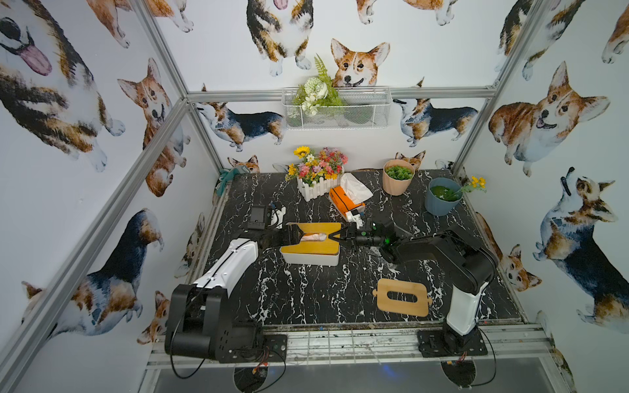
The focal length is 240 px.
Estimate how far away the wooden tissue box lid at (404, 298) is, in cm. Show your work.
True size ~ 18.7 cm
Opposite edges: (376, 295), (431, 301)
Apparent size = sqrt((431 - 376)**2 + (301 - 295)**2) = 55 px
Distance from the camera = focal length * true size / apparent size = 240 * 18.7 / 55 = 81.6 cm
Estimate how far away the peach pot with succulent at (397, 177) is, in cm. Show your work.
True size ~ 12.6 cm
Opposite edges: (382, 177), (412, 177)
Apparent size = 412 - 382 = 30 px
Distance from the camera = focal length * true size / apparent size = 240 * 12.6 / 30 = 100.8 cm
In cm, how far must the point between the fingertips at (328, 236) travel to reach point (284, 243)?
16.0
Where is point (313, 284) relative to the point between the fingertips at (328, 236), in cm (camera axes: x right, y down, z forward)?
-5.6, 17.8, 2.0
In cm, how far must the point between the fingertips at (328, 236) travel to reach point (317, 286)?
19.0
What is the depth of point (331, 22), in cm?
78.8
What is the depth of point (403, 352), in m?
0.745
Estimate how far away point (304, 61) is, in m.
0.869
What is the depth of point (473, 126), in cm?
108.3
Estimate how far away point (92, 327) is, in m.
0.563
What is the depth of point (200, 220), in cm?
105.0
